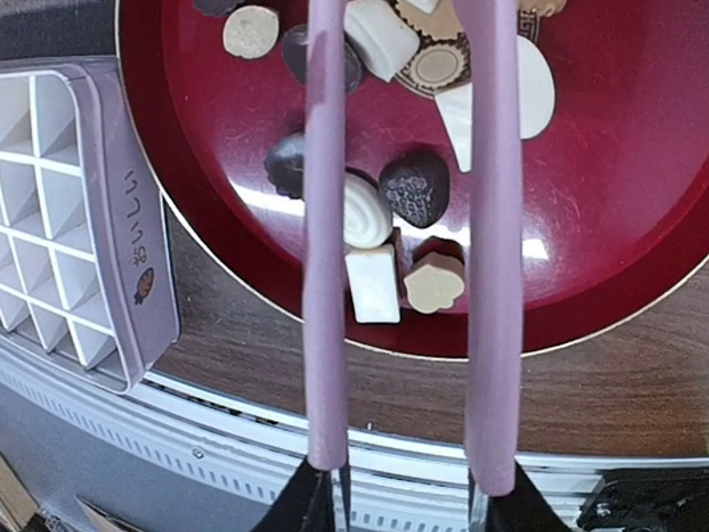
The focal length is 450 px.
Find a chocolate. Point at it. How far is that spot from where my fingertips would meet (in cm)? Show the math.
Where the fingertips would meet: pixel (408, 451), depth ≈ 9.2 cm
Chocolate: pixel (417, 180), depth ≈ 18.2 cm
Ahead = object depth − fingertip depth = 18.2 − 9.2 = 9.0 cm
Right of the fingertips ≈ 0.5 cm
Down from the fingertips ≈ -6.6 cm
Distance = √(ahead² + right² + down²) = √(9.0² + 0.5² + (-6.6)²) = 11.2 cm
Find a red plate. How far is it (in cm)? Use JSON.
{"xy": [671, 47], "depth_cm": 16.3}
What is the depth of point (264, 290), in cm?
20.6
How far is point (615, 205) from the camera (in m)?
0.192
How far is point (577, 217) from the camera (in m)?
0.197
